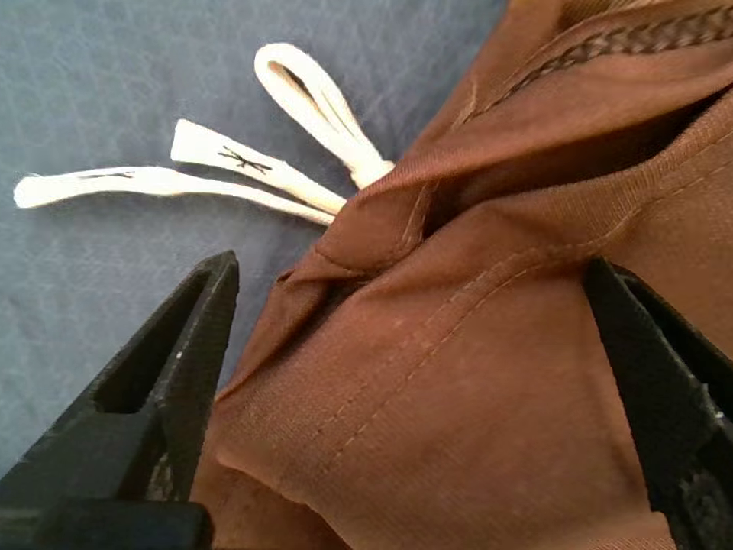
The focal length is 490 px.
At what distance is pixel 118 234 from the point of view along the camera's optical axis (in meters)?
0.131

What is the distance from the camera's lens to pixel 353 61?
0.151 meters

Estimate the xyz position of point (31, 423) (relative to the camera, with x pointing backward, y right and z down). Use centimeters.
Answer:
(-12.4, -8.5, 3.8)

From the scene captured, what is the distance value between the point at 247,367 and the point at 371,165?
0.065 m

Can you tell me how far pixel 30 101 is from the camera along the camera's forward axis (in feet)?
0.425

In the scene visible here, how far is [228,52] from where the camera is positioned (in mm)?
142

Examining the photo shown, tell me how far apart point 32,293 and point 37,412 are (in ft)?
0.099

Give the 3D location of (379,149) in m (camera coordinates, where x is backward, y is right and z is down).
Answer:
(-0.151, 0.004, -0.039)

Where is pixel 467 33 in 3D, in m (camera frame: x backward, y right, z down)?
(-0.157, 0.033, -0.078)

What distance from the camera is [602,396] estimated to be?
4.48 inches

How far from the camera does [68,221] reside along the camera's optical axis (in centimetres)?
12.9

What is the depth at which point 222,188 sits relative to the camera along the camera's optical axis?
133 mm

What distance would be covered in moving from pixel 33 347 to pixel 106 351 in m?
0.017

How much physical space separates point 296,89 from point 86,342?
0.290ft

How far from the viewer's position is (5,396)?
12.3cm

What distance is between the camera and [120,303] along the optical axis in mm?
130

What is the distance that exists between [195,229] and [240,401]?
0.160ft

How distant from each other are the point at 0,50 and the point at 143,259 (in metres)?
0.066
